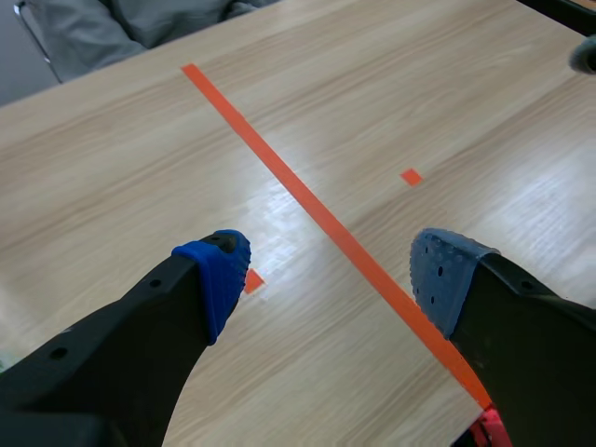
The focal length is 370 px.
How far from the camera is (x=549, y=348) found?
0.254 feet

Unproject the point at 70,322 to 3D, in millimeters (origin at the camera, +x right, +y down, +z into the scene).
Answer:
(-209, 83, 328)

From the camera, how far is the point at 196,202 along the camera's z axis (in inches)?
15.61

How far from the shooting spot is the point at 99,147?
17.10 inches

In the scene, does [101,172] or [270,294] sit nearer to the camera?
[270,294]

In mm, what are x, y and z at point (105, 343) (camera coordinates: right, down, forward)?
(-39, 22, 72)

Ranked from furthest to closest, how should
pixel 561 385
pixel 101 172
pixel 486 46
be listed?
pixel 486 46 → pixel 101 172 → pixel 561 385

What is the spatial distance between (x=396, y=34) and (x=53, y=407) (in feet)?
2.065

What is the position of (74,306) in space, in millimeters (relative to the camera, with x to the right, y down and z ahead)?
(-210, 70, 335)

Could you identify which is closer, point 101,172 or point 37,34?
point 101,172

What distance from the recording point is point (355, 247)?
0.371m

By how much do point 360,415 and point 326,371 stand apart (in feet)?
0.143

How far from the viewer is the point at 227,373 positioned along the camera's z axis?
1.012 feet

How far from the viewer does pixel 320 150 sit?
0.438 m

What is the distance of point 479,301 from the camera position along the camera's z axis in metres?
0.099

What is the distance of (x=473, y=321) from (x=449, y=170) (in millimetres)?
358

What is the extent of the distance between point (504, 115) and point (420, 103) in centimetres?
10.9

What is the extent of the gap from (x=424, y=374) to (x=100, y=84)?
0.528 meters

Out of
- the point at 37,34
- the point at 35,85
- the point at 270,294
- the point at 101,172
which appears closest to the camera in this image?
the point at 270,294

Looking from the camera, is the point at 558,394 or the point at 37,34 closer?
the point at 558,394

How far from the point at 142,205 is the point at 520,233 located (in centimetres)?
40.2

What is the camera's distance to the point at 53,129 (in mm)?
448

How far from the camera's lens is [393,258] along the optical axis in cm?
36.6
